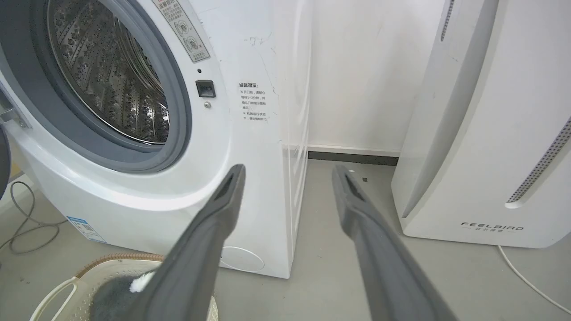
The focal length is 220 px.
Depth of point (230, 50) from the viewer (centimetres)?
Looking through the camera, point (230, 50) is about 23.0 centimetres away.
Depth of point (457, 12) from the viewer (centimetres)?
Looking through the camera, point (457, 12) is about 38.8 centimetres away.
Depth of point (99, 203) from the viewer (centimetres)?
Looking through the camera, point (99, 203) is about 47.7 centimetres away.
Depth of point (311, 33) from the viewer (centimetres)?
Looking through the camera, point (311, 33) is about 62.2 centimetres away.
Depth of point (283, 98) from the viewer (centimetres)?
Looking through the camera, point (283, 98) is about 27.8 centimetres away.
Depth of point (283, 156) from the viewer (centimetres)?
Looking through the camera, point (283, 156) is about 30.9 centimetres away.
